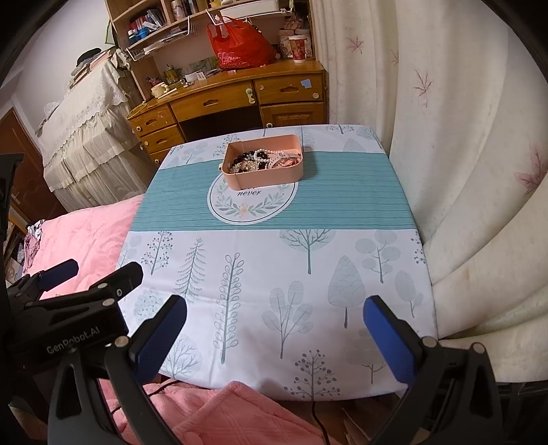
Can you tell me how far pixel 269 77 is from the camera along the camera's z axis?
0.798m

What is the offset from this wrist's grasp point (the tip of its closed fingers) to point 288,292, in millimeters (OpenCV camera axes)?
(21, 52, 191)

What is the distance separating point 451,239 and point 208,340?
40.6 cm

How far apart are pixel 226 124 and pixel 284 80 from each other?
19.78 inches

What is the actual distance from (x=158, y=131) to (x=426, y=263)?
143.1cm

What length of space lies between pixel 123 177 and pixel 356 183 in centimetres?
156.1

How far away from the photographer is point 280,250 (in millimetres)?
361

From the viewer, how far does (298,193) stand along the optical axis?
422 millimetres

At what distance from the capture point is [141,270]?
139 mm

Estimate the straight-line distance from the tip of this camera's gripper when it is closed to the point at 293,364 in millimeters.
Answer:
200

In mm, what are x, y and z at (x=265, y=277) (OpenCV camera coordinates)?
(-16, 69, 339)

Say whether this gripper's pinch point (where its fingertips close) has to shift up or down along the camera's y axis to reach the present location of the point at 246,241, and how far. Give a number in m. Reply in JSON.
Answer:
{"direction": "up", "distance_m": 0.025}

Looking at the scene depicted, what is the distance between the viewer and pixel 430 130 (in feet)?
0.779

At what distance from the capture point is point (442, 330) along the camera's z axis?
22.3 cm

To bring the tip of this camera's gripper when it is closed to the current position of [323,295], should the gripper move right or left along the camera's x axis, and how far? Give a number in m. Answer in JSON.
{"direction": "right", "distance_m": 0.074}

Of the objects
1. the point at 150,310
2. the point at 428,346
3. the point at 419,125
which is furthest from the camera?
the point at 150,310

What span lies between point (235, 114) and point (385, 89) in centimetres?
93.6

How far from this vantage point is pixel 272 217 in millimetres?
401

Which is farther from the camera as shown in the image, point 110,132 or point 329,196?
point 110,132

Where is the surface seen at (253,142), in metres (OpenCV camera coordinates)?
(-0.054, -0.231, 0.484)

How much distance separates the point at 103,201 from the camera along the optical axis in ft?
4.502

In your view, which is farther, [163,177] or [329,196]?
[163,177]

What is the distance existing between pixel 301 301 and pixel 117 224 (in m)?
0.780

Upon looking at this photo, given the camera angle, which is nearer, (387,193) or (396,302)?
(396,302)

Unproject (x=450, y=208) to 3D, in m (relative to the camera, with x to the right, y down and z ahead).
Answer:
(0.288, -0.044, 0.251)

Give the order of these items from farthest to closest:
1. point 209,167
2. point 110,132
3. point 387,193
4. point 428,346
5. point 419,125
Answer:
point 110,132, point 209,167, point 387,193, point 419,125, point 428,346

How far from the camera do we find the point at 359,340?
26.1cm
